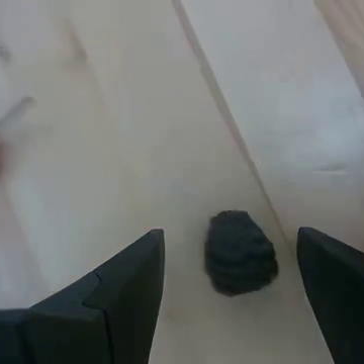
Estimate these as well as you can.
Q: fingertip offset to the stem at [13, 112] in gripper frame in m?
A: 0.088 left, then 0.035 up, then 0.041 forward
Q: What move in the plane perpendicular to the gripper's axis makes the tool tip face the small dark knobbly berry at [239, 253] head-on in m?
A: 0.003 right, then 0.007 down
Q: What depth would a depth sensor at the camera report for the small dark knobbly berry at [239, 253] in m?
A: 0.114
